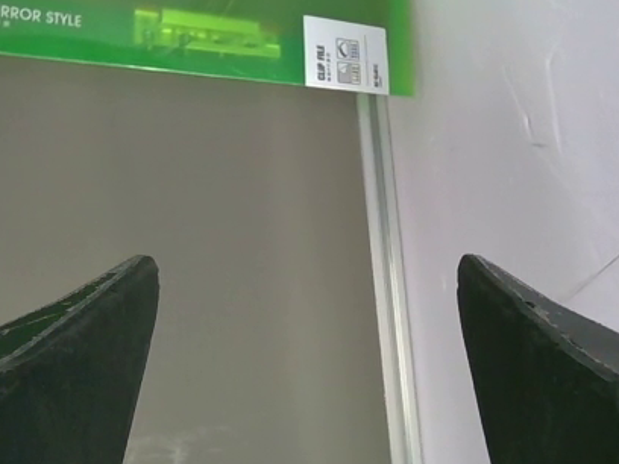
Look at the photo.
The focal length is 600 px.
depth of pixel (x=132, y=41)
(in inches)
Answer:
Somewhere near 14.6 inches.
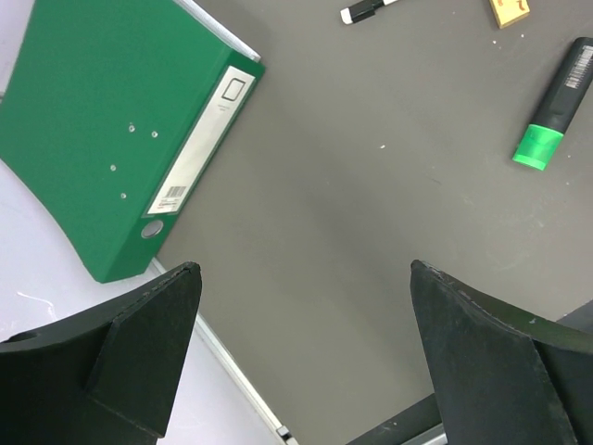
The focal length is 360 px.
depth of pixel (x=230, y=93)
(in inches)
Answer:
Somewhere near 14.7 inches.
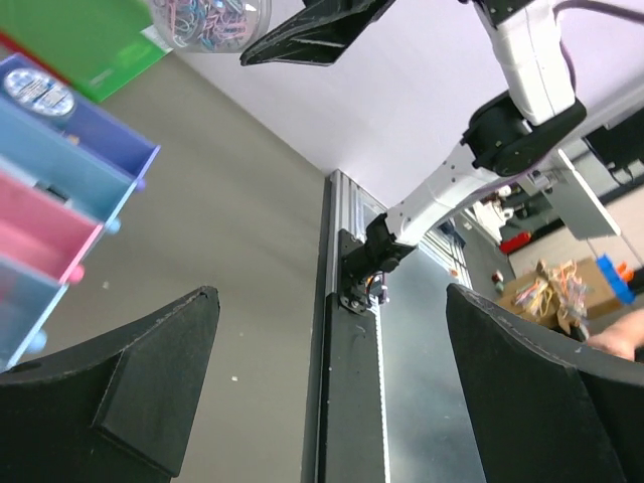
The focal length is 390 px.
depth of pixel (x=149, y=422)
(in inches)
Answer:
Somewhere near 3.8 inches.
